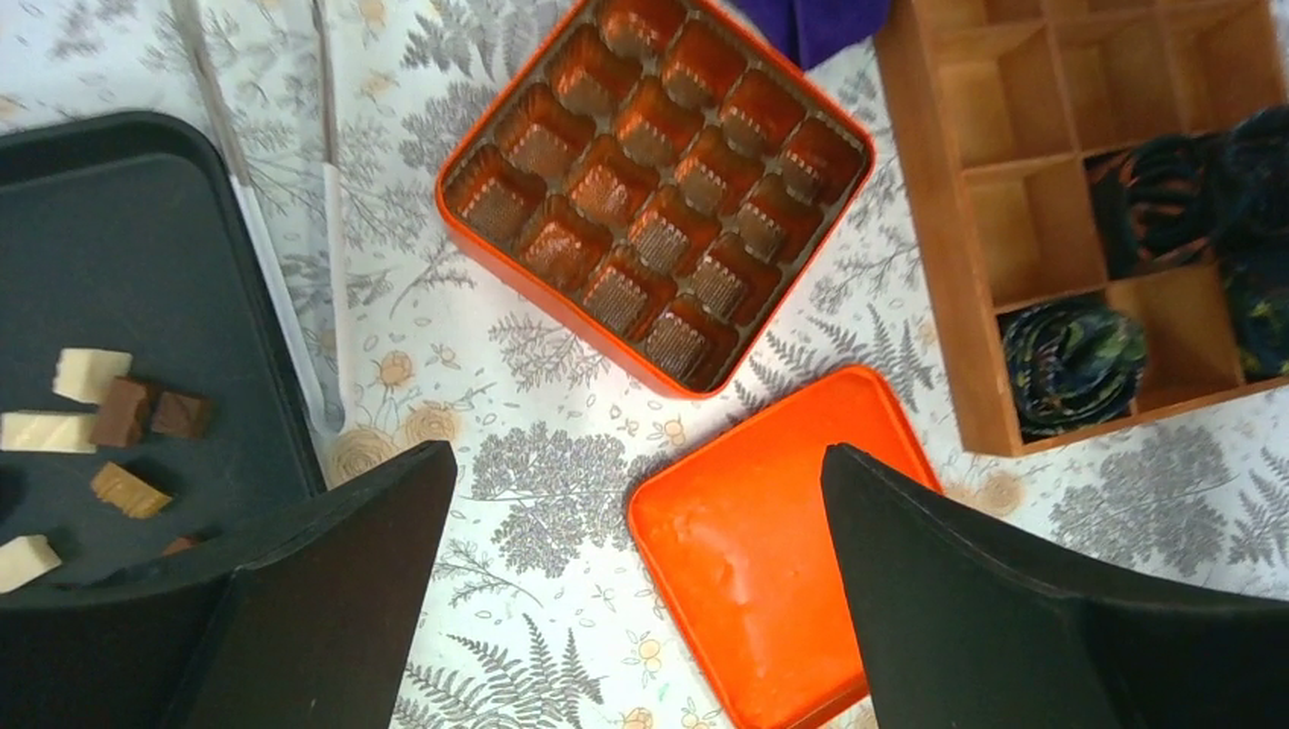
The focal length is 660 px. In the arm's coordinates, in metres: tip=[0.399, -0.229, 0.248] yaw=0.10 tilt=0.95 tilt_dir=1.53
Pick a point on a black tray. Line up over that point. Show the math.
Black tray: pixel (131, 277)
Spot straight below the gripper: (562, 430)
Error right in the picture ≈ -0.231 m
Error up in the picture ≈ 0.080 m
Picture right, in the arm's axes = (cos(yaw), sin(yaw)) = (cos(0.10), sin(0.10)) = (0.995, 0.100)
Picture up, in the arm's axes = (-sin(yaw), cos(yaw)) = (-0.100, 0.995)
Move = error right · picture right + error up · picture up = -0.231 · (0.995, 0.100) + 0.080 · (-0.100, 0.995) = (-0.238, 0.057) m
Goal = tip + move = (0.399, -0.229) + (-0.238, 0.057) = (0.161, -0.172) m
Distance to move = √((-0.238)² + 0.057²) = 0.245 m
Lined up before moving (within 0.02 m)? 0.245 ≥ 0.02, so no
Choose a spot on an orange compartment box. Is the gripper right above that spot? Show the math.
Orange compartment box: pixel (655, 173)
Spot straight below the gripper: (562, 430)
Error right in the picture ≈ 0.044 m
Error up in the picture ≈ 0.138 m
Picture right, in the arm's axes = (cos(yaw), sin(yaw)) = (cos(0.10), sin(0.10)) = (0.995, 0.100)
Picture up, in the arm's axes = (-sin(yaw), cos(yaw)) = (-0.100, 0.995)
Move = error right · picture right + error up · picture up = 0.044 · (0.995, 0.100) + 0.138 · (-0.100, 0.995) = (0.030, 0.142) m
Goal = tip + move = (0.399, -0.229) + (0.030, 0.142) = (0.429, -0.087) m
Distance to move = √(0.030² + 0.142²) = 0.145 m
Lined up (within 0.02 m)? 0.145 ≥ 0.02, so no
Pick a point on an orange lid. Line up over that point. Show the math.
Orange lid: pixel (727, 520)
Spot straight below the gripper: (562, 430)
Error right in the picture ≈ 0.099 m
Error up in the picture ≈ -0.054 m
Picture right, in the arm's axes = (cos(yaw), sin(yaw)) = (cos(0.10), sin(0.10)) = (0.995, 0.100)
Picture up, in the arm's axes = (-sin(yaw), cos(yaw)) = (-0.100, 0.995)
Move = error right · picture right + error up · picture up = 0.099 · (0.995, 0.100) + (-0.054) · (-0.100, 0.995) = (0.104, -0.044) m
Goal = tip + move = (0.399, -0.229) + (0.104, -0.044) = (0.503, -0.273) m
Distance to move = √(0.104² + (-0.044)²) = 0.113 m
Lined up before moving (within 0.02 m)? 0.113 ≥ 0.02, so no
